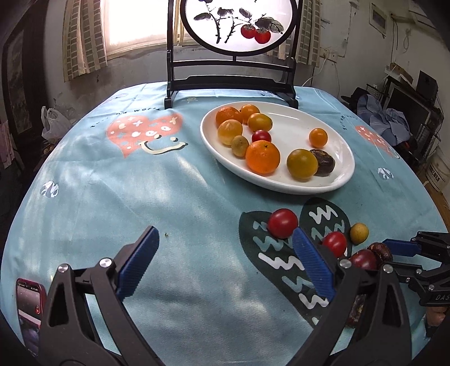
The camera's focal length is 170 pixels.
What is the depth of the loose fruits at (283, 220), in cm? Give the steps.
True span ~ 3.1 cm
Edge pixels: (272, 236), (291, 210)
Span in the image = sqrt((291 - 272)**2 + (236 - 210)**2) = 32 px
Distance = focal length * true span / span in the image = 170 * 3.1 / 32 = 16.5 cm
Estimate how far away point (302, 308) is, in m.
0.111
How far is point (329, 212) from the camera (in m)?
0.185
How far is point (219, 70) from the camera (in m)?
0.915
